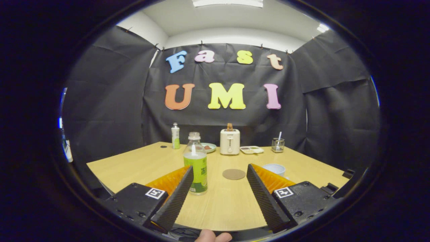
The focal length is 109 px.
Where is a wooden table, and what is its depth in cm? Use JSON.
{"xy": [134, 165], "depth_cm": 34.6}
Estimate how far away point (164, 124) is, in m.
0.971
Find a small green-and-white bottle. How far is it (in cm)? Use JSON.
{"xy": [175, 135], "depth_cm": 73.5}
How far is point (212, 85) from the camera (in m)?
1.005
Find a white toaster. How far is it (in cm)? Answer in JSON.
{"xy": [230, 142], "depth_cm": 66.1}
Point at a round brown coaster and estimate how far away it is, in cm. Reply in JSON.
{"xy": [234, 174], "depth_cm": 38.1}
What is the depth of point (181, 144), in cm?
88.9
